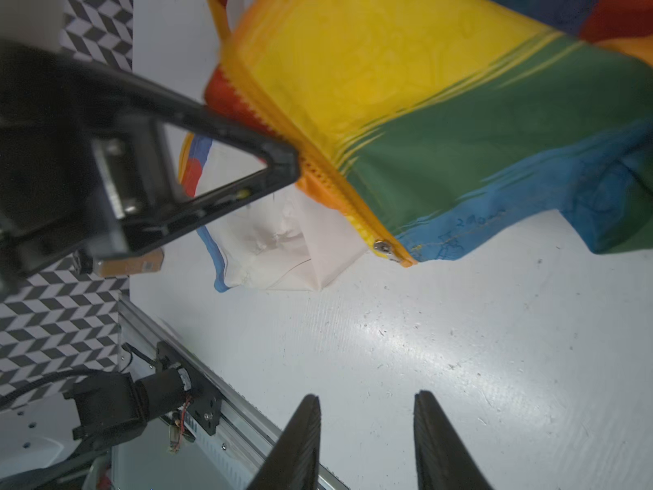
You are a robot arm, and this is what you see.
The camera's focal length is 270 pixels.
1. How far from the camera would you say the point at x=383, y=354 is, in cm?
I'd estimate 25.3 centimeters.
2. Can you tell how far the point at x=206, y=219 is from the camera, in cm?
Roughly 14.1 centimeters from the viewpoint.
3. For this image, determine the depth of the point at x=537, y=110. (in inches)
About 4.0 inches.
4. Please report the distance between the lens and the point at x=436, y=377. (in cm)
The depth is 21.9 centimeters.
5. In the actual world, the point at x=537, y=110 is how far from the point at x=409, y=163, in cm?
Approximately 5.2 centimeters.
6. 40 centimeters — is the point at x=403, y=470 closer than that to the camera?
yes
